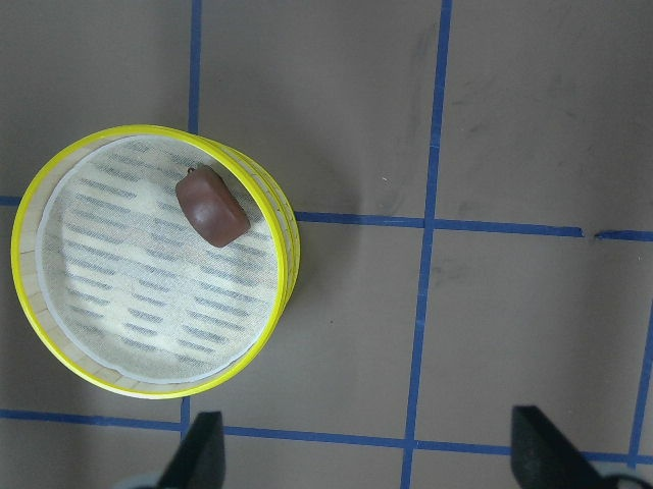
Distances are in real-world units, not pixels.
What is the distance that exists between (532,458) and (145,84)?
1.552ft

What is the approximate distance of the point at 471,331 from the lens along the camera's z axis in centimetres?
48.8

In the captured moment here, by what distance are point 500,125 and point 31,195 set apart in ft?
1.37

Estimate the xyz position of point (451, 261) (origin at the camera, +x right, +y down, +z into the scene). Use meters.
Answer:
(0.121, 0.020, 0.480)

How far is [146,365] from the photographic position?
414 mm

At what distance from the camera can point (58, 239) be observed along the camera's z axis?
1.324 feet

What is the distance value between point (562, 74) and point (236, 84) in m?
0.32

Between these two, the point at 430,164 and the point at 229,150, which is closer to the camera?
the point at 229,150

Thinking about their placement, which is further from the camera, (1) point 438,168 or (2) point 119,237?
(1) point 438,168

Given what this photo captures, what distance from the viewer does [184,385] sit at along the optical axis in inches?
15.74

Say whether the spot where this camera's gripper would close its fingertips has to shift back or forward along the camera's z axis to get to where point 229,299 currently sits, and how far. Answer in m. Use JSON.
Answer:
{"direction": "forward", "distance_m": 0.248}

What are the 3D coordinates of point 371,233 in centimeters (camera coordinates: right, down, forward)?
(4.0, -0.8, 48.0)

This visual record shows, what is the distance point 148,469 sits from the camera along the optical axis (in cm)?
52.4

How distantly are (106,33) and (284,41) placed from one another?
17.8 cm

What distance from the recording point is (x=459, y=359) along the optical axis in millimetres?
492

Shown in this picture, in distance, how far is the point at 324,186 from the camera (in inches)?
18.75

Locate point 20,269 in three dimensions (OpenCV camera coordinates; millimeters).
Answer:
(-250, 23, 377)

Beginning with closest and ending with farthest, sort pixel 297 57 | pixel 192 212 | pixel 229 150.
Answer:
pixel 192 212, pixel 229 150, pixel 297 57

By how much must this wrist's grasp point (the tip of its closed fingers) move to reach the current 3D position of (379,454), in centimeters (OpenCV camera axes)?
(3.9, 17.1, 35.0)

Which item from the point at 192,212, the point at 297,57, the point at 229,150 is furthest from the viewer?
the point at 297,57

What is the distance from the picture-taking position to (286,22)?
1.505ft

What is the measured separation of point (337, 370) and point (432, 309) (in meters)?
0.12

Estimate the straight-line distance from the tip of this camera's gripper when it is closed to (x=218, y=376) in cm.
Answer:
25.2

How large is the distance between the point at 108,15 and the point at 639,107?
1.730ft

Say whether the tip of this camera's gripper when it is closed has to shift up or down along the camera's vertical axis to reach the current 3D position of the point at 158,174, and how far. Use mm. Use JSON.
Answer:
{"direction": "up", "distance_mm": 116}

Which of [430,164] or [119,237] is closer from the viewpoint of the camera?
[119,237]

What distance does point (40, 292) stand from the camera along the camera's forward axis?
39.4 cm
